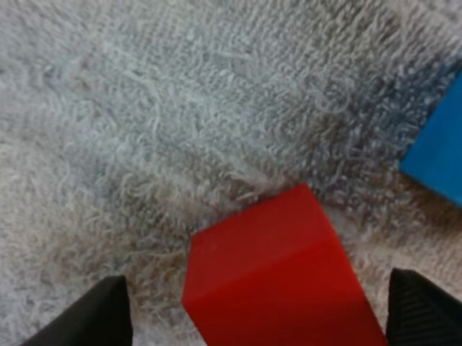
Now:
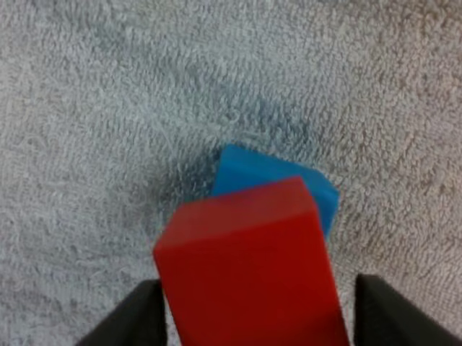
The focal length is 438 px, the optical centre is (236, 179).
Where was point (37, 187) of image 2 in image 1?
[198, 57]
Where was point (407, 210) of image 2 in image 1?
out of view
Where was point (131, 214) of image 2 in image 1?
[313, 125]
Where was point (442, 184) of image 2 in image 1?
out of view
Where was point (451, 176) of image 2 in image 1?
out of view
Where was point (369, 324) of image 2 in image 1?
on the gripper
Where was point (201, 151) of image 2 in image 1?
[440, 53]
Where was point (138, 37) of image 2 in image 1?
out of view
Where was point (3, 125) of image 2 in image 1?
out of view
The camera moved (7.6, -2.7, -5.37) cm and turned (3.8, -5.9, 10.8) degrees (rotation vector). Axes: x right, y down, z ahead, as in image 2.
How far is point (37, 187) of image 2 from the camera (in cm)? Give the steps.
Same point in image 1: (198, 57)
Lens distortion: small
Corrected for the turn = (198, 57) rotated by (-3.8, 5.9, -10.8) degrees = (224, 93)
Parallax in x = 224 - 37 = 187 px
Pixels from centre = 224 - 236 = -12 px
Depth = (focal length × move right - pixels from centre × move ahead) / parallax = (438 × 7.6 - (-12) × (-5.37)) / 187 = (3328.8 - 64.44) / 187 = 3264.36 / 187 = 17.5 cm
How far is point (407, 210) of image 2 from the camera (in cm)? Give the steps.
Same point in image 1: out of view, so can't triangulate
Depth ≈ 18.1 cm
